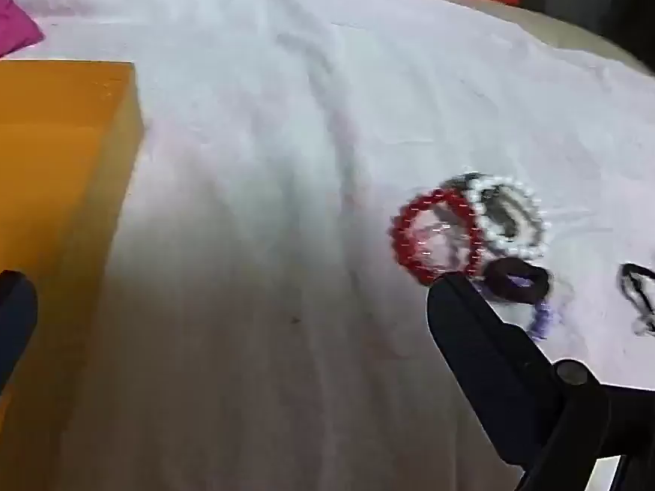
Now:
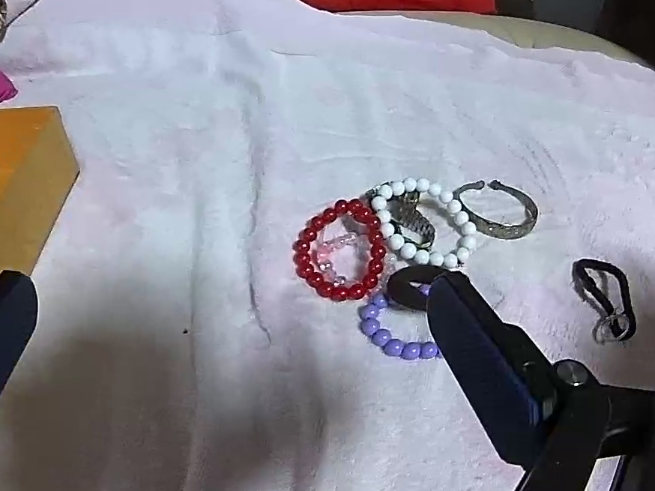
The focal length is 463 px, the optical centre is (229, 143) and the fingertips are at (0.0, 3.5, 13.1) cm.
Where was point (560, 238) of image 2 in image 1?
[609, 239]
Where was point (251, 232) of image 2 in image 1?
[342, 214]
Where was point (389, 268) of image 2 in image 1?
[483, 259]
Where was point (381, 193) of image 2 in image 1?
[470, 185]
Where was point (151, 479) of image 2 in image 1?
[282, 480]
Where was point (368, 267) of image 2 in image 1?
[465, 258]
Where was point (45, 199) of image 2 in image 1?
[124, 167]
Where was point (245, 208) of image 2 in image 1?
[332, 187]
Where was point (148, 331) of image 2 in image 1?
[254, 319]
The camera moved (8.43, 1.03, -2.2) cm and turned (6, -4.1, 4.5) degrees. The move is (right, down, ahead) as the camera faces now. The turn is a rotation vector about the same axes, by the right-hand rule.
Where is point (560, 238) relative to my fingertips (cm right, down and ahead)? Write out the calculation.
Match in image 1: (609, 239)
Lens distortion: too large to triangulate
Depth by eye ≈ 24.8 cm
Right of the camera ≈ 22.3 cm
Down from the camera ≈ 6.4 cm
Offset = (right, down, depth) - fingertips = (22.3, 6.4, 24.8) - (0.0, 3.5, 13.1) = (22.3, 2.9, 11.7) cm
Between the fingers? no
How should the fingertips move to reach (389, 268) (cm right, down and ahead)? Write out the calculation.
Match in image 1: (483, 259)
Lens distortion: too large to triangulate
Depth by eye ≈ 25.5 cm
Right of the camera ≈ 9.5 cm
Down from the camera ≈ 7.4 cm
Offset = (right, down, depth) - fingertips = (9.5, 7.4, 25.5) - (0.0, 3.5, 13.1) = (9.5, 3.9, 12.4) cm
Between the fingers? no
